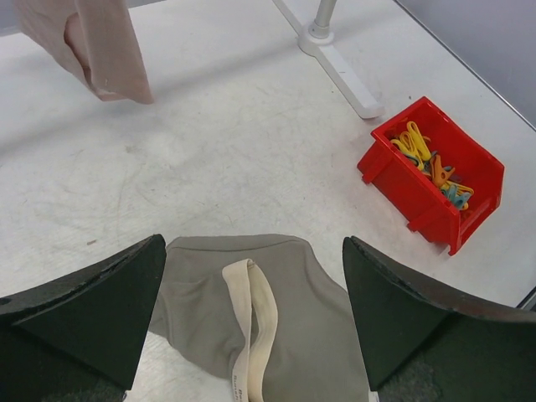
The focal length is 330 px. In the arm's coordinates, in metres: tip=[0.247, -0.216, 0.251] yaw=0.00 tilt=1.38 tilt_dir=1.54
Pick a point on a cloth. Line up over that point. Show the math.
Cloth: pixel (97, 39)
Where the gripper would land: (224, 321)
Offset right in the image ≈ -0.126 m
Offset up in the image ≈ 0.184 m
Image right, in the arm's axes = (cos(yaw), sin(yaw)) = (cos(0.00), sin(0.00)) = (1.000, 0.000)
Image up, in the arm's axes = (-sin(yaw), cos(yaw)) = (0.000, 1.000)
Move = offset right × image right + offset up × image up = -0.126 × (1.000, 0.000) + 0.184 × (0.000, 1.000) = (-0.126, 0.184) m
Target = tip + move = (0.247, -0.216) + (-0.126, 0.184) = (0.121, -0.032) m
Distance to move = √((-0.126)² + 0.184²) = 0.223 m
Lined up already (within 0.02 m)? 0.223 ≥ 0.02, so no
